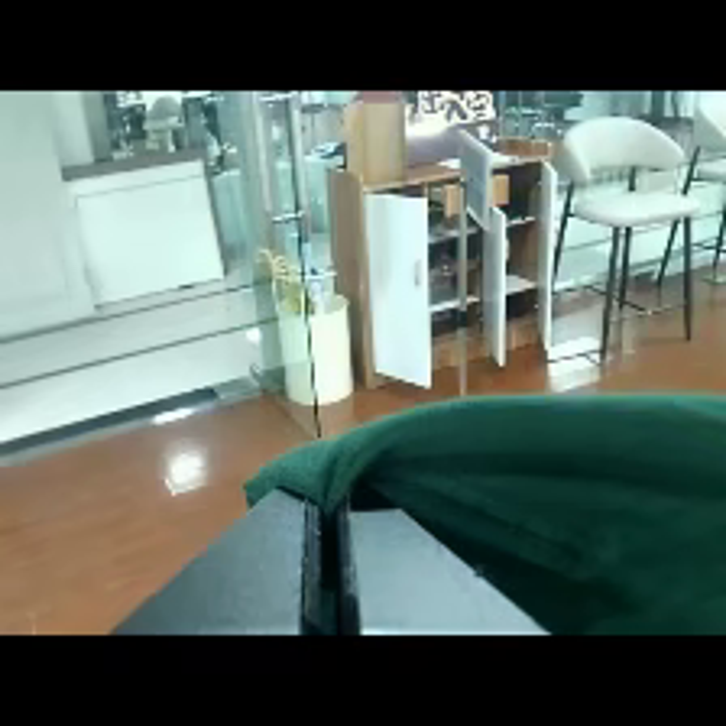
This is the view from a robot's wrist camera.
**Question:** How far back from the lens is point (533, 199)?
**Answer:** 3.05 m.

